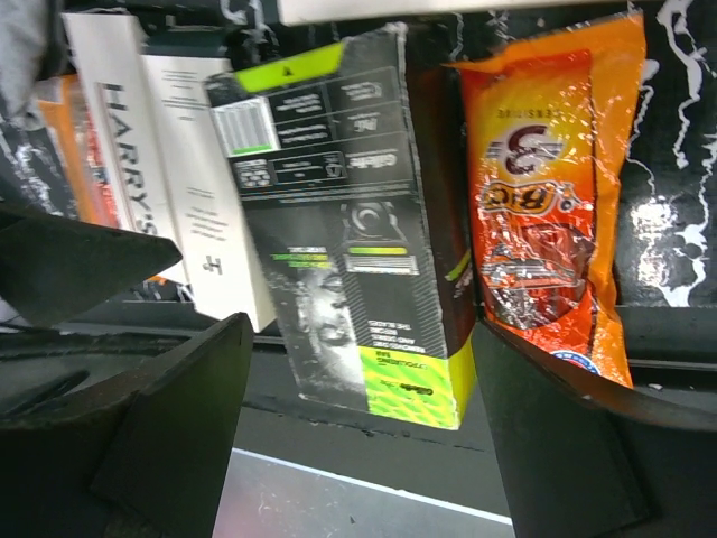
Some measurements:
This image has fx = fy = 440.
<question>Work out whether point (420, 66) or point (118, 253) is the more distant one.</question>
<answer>point (118, 253)</answer>
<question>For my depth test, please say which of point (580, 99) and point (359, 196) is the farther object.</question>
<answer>point (359, 196)</answer>
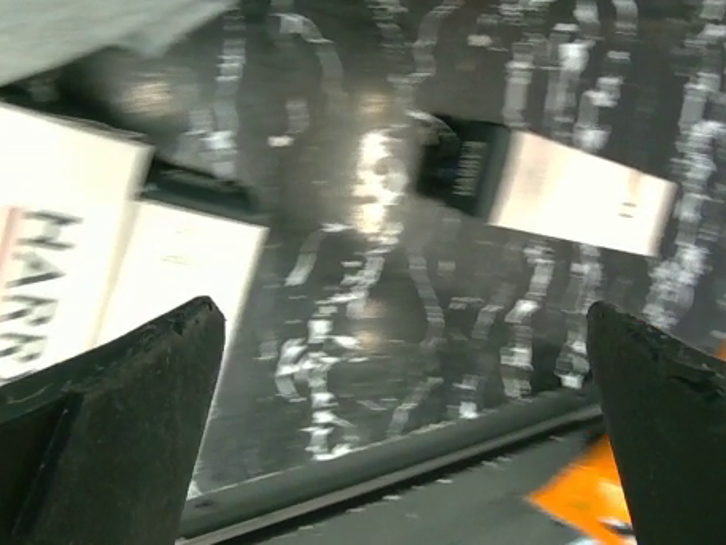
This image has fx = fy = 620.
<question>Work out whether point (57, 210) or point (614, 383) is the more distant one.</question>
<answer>point (57, 210)</answer>
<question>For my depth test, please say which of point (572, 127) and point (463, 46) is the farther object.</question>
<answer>point (572, 127)</answer>
